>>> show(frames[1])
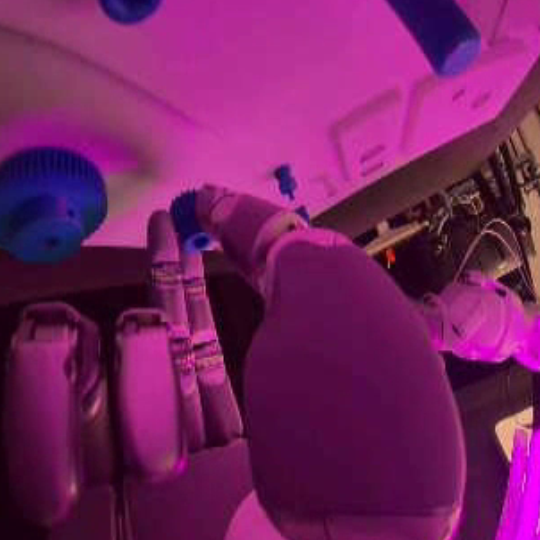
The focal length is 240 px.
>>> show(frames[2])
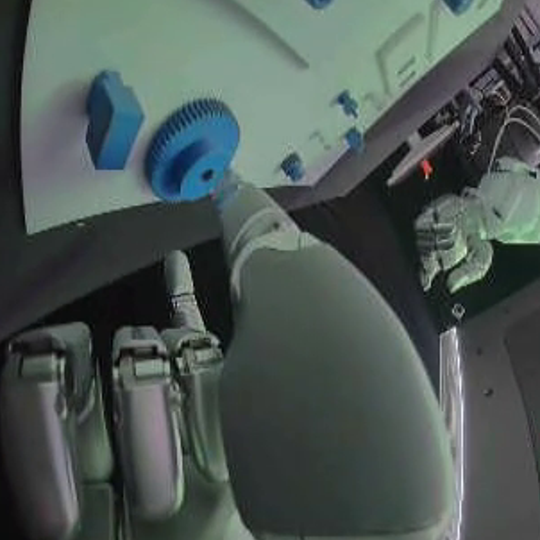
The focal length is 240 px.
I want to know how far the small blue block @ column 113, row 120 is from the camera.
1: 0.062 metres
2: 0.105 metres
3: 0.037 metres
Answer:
1
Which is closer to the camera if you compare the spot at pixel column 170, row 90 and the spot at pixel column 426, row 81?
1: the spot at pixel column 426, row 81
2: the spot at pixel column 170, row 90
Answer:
2
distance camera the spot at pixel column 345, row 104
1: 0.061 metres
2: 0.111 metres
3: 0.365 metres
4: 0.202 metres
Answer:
4
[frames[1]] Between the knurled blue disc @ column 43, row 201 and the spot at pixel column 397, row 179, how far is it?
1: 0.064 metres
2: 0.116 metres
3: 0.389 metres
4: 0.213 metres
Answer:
3
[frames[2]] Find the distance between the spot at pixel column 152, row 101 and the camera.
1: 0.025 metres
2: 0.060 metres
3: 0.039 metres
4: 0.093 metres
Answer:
4
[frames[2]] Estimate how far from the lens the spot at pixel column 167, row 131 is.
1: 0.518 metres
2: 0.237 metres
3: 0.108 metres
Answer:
3
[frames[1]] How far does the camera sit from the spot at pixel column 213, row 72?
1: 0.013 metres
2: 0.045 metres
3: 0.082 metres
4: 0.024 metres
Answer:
3
